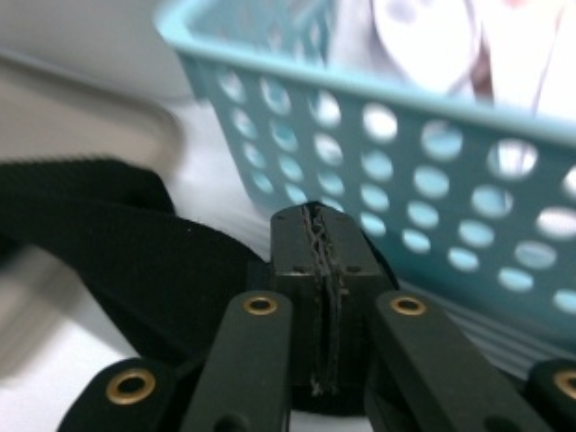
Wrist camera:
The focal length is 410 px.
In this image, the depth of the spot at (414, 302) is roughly 75 mm.
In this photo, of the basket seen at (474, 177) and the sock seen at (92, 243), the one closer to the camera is the basket.
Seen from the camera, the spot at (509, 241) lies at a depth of 108 mm.
